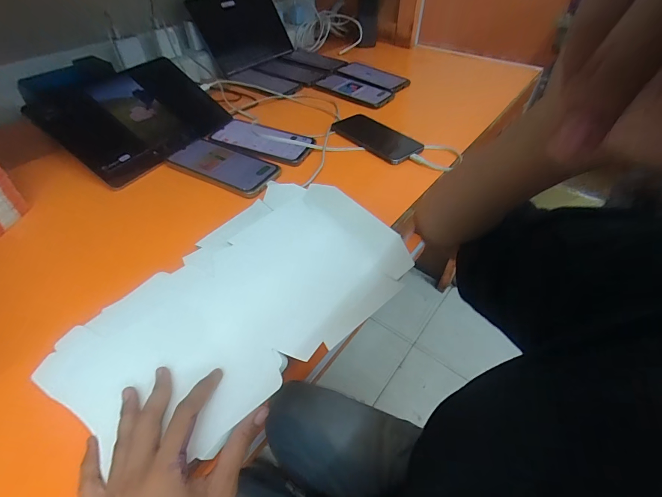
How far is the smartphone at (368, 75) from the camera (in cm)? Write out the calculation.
Edges: (342, 66), (406, 87)
Physical size across the view ≈ 15.5 cm
Size in pixels = sqrt((406 - 342)^2 + (87 - 66)^2) = 67 px
Focal length ≈ 330 px
Depth = focal length * physical size / size in pixels = 330 * 15.5 / 67 = 76.3 cm
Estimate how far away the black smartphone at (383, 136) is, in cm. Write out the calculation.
Edges: (338, 120), (410, 155)
Physical size across the view ≈ 14.0 cm
Size in pixels = sqrt((410 - 338)^2 + (155 - 120)^2) = 80 px
Depth = focal length * physical size / size in pixels = 330 * 14.0 / 80 = 57.8 cm
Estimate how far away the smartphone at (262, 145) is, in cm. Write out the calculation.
Edges: (217, 130), (308, 153)
Physical size across the view ≈ 15.6 cm
Size in pixels = sqrt((308 - 217)^2 + (153 - 130)^2) = 94 px
Depth = focal length * physical size / size in pixels = 330 * 15.6 / 94 = 54.8 cm
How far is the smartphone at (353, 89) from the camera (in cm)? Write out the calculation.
Edges: (319, 81), (387, 103)
Physical size across the view ≈ 15.6 cm
Size in pixels = sqrt((387 - 319)^2 + (103 - 81)^2) = 71 px
Depth = focal length * physical size / size in pixels = 330 * 15.6 / 71 = 72.5 cm
